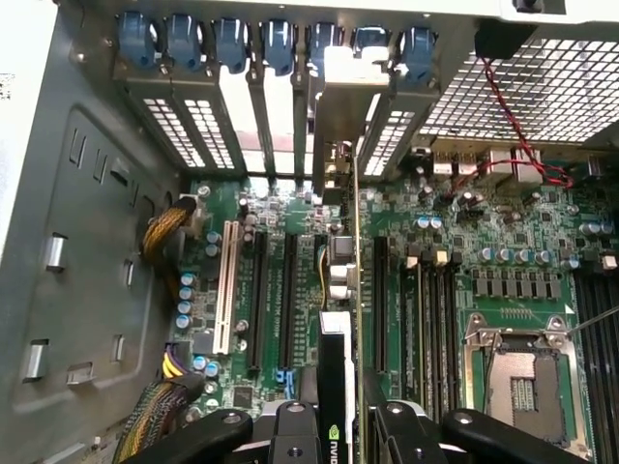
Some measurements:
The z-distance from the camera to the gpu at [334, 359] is 115 millimetres.
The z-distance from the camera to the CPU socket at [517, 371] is 249 millimetres.
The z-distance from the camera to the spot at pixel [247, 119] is 207 millimetres.
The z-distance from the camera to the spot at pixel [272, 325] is 253 millimetres.
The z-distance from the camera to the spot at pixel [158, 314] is 239 millimetres.
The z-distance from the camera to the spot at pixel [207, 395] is 241 millimetres.
